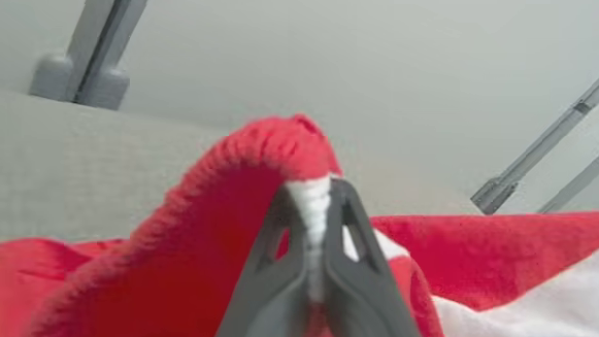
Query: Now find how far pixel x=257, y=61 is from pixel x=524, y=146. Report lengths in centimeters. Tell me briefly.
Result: The actual distance between pixel x=524, y=146 and pixel x=257, y=61 is close to 76.1 centimeters.
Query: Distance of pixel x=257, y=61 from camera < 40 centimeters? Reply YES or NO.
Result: NO.
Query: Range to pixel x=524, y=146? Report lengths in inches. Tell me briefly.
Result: The depth of pixel x=524, y=146 is 47.0 inches.
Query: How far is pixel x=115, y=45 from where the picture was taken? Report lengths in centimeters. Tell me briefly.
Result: The distance between the lens and pixel x=115, y=45 is 64.2 centimeters.
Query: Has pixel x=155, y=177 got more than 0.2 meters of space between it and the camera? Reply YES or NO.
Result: YES.
